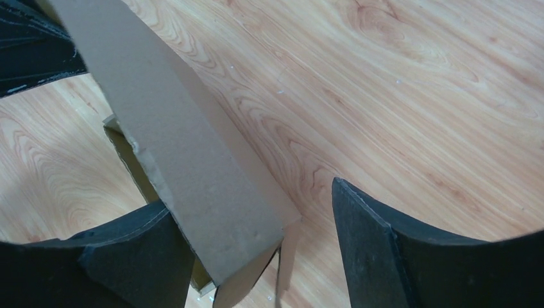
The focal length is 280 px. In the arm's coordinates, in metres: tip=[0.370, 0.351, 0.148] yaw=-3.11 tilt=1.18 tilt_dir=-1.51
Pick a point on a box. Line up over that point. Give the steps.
Box: at (195, 166)
Spot straight below the gripper: (258, 185)
Error right in the image ≈ -0.019 m
Error up in the image ≈ 0.000 m
Image right, in the arm's axes = (cos(yaw), sin(yaw)) = (cos(-3.11), sin(-3.11)) = (-1.000, -0.032)
Image up, in the arm's axes = (-sin(yaw), cos(yaw)) = (0.032, -1.000)
Move = error right * image right + error up * image up = -0.019 * (-1.000, -0.032) + 0.000 * (0.032, -1.000) = (0.019, 0.001) m
New position = tip + move = (0.370, 0.351) + (0.019, 0.001) = (0.389, 0.352) m
Length of the move = sqrt(0.019^2 + 0.001^2) = 0.019 m
Lined up already (within 0.02 m)? 0.019 < 0.02, so yes
